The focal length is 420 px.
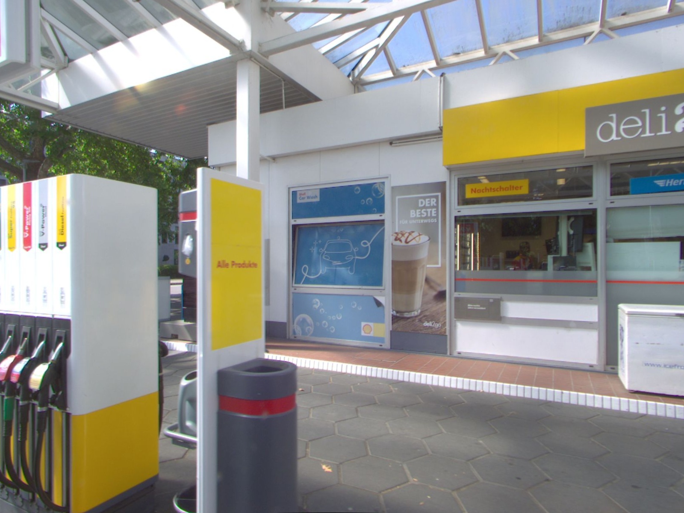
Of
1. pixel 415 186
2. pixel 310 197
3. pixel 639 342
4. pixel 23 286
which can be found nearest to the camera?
pixel 23 286

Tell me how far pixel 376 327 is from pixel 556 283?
9.15 feet

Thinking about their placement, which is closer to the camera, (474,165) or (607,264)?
(607,264)

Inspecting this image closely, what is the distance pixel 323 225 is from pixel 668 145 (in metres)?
4.99

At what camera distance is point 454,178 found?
6594 millimetres

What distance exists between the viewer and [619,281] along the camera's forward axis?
18.5 ft

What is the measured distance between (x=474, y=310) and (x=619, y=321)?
1.79 meters

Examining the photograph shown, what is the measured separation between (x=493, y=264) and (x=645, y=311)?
20.4 feet

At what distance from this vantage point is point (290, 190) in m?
7.94

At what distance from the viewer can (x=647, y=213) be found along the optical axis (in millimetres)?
5545

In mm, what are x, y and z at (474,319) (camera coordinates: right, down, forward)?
(1984, 906, 6367)

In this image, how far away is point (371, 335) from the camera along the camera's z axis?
715cm

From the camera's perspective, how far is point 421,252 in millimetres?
6790

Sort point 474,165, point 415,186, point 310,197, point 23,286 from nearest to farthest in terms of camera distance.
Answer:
1. point 23,286
2. point 474,165
3. point 415,186
4. point 310,197

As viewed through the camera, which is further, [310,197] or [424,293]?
[310,197]

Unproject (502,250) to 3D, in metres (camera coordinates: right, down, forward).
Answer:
(4.12, -0.15, 10.97)

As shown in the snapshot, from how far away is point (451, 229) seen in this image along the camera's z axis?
660 centimetres

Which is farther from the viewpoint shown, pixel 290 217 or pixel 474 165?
pixel 290 217

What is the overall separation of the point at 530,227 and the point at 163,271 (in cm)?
1028

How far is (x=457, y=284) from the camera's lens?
6.53m

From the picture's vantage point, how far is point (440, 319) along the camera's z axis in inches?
260

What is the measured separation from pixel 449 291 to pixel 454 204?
131 centimetres

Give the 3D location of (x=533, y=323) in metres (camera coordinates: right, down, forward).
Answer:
(2.70, 0.92, 6.03)
